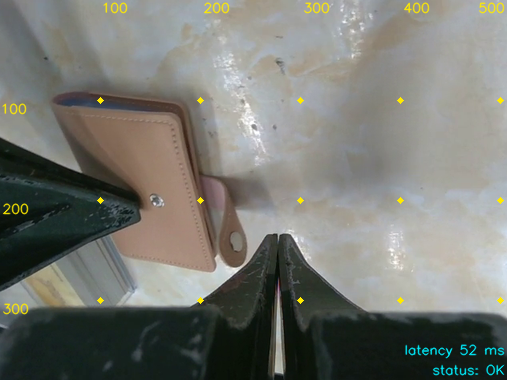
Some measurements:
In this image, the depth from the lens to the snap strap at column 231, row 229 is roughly 0.188 m.
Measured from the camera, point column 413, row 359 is 0.029 m away.
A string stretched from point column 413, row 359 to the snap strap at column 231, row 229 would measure 0.161 m.
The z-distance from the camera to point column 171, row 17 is 0.145 m.
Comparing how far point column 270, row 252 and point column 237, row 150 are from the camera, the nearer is point column 270, row 252.
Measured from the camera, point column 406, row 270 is 0.169 m away.
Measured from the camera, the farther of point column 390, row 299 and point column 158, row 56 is point column 390, row 299.
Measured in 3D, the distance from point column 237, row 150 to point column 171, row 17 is 0.063 m.
